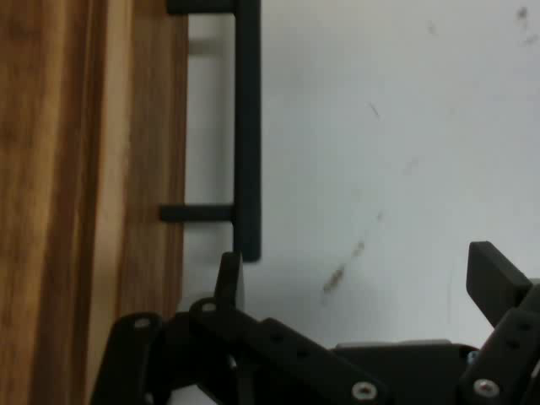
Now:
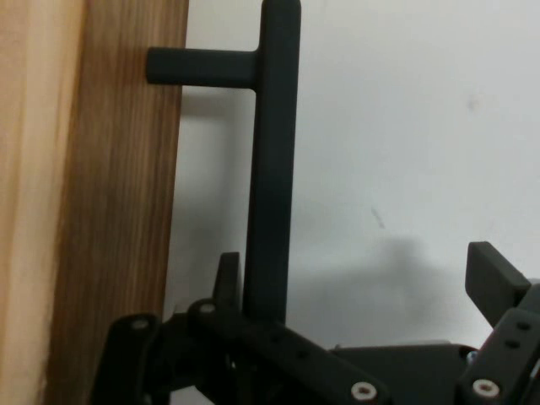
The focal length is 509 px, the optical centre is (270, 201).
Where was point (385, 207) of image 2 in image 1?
[377, 105]
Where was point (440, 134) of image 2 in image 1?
[412, 54]
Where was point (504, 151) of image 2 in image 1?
[456, 62]
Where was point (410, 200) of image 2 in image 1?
[394, 99]
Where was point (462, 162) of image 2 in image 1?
[428, 71]
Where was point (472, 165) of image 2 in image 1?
[434, 73]
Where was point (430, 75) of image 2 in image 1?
[403, 16]
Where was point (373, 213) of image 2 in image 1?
[370, 109]
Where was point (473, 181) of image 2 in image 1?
[436, 83]
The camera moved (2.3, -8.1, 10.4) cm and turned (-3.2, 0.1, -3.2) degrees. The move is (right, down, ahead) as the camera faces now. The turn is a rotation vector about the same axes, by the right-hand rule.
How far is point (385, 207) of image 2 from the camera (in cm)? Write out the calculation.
Match in image 1: (377, 105)
Lens distortion: small
Corrected for the turn = (377, 105) rotated by (3.2, -0.1, 3.2) degrees = (383, 81)
Parallax in y = 81 - 207 = -126 px
Pixels from centre = 81 - 201 = -120 px
Depth = (focal length * move down - pixels from centre * move ahead) / parallax = (509 * (-8.1) - (-120) * 10.4) / (-126) = (-4122.9 - (-1248)) / (-126) = -2874.9 / (-126) = 22.8 cm
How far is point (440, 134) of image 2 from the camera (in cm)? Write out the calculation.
Match in image 1: (412, 54)
Lens distortion: small
Corrected for the turn = (412, 54) rotated by (3.2, -0.1, 3.2) degrees = (422, 31)
Parallax in y = 31 - 134 = -103 px
Pixels from centre = 31 - 201 = -170 px
Depth = (focal length * move down - pixels from centre * move ahead) / parallax = (509 * (-8.1) - (-170) * 10.4) / (-103) = (-4122.9 - (-1768)) / (-103) = -2354.9 / (-103) = 22.9 cm
